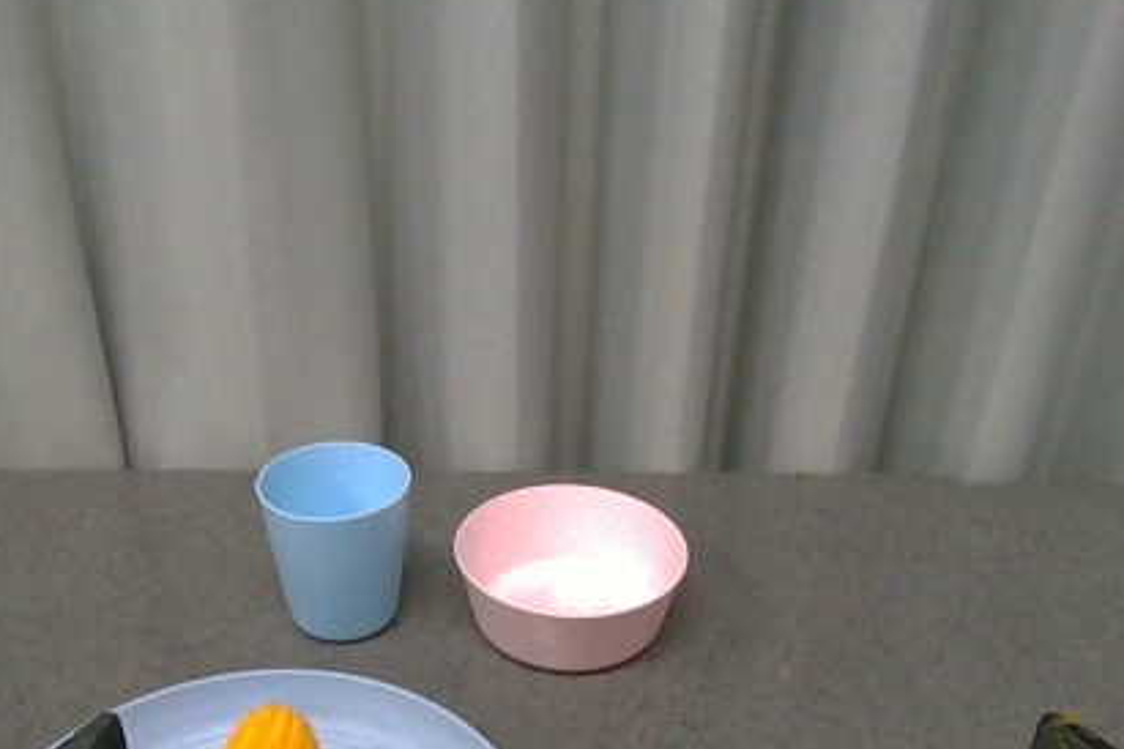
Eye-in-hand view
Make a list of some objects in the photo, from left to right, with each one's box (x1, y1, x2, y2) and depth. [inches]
1. blue cup: [254, 443, 413, 642], 22.9 in
2. pink bowl: [454, 484, 689, 672], 23.8 in

